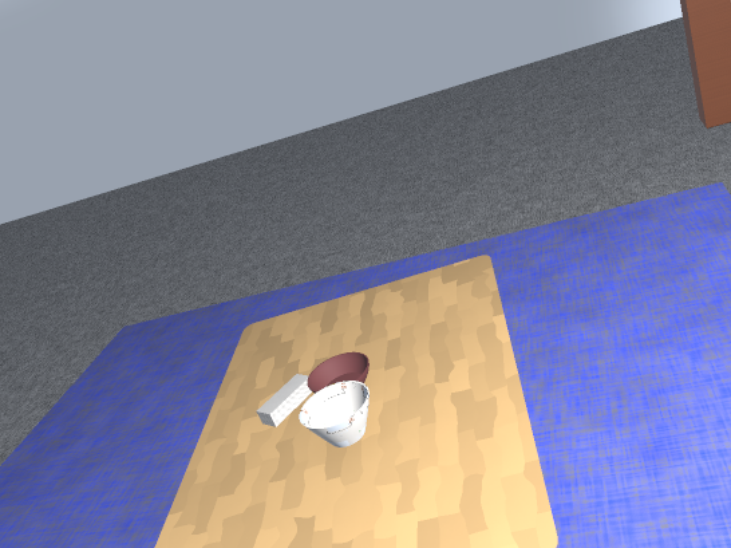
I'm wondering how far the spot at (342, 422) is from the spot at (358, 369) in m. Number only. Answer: 0.17
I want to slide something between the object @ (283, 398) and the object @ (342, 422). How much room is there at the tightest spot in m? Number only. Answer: 0.08
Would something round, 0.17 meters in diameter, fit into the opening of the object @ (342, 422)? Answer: No
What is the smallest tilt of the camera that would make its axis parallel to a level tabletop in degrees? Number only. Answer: 23
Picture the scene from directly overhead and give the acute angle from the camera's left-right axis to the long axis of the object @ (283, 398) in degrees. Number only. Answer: 51
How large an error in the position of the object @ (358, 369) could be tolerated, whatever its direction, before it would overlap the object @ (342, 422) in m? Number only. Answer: 0.02
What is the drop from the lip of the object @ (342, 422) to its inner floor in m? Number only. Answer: 0.04
